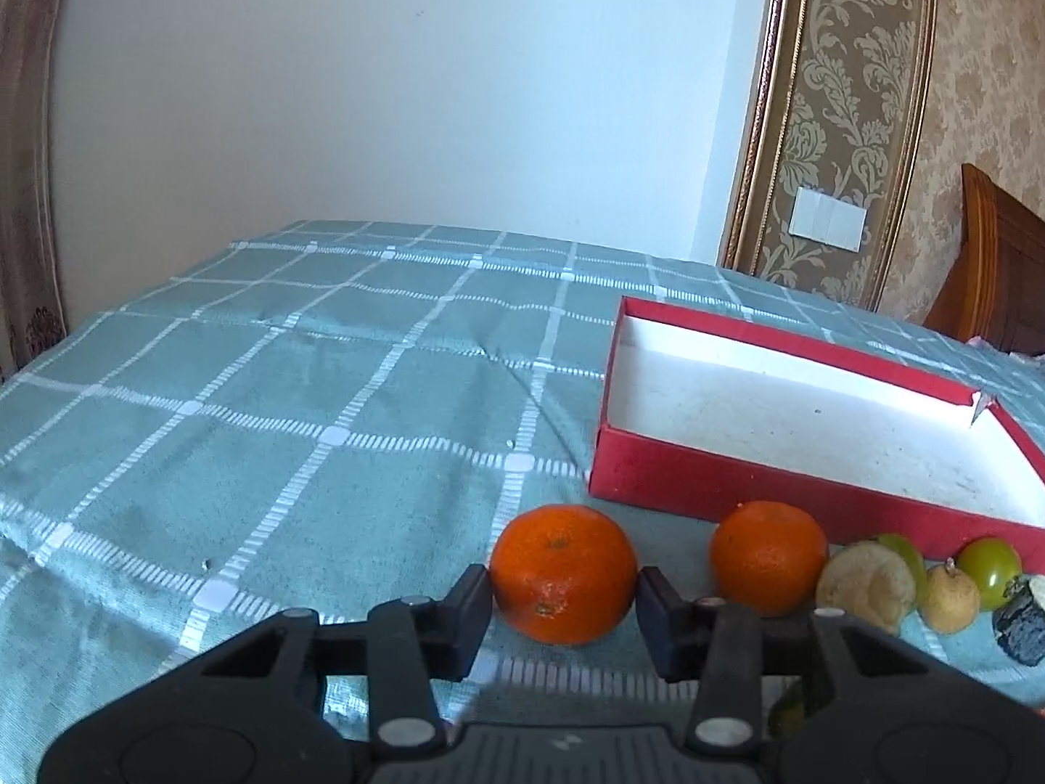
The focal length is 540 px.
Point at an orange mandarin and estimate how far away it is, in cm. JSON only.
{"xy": [563, 586], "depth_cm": 13.7}
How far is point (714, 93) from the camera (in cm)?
76.4
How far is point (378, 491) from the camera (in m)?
0.207
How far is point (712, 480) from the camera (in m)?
0.206
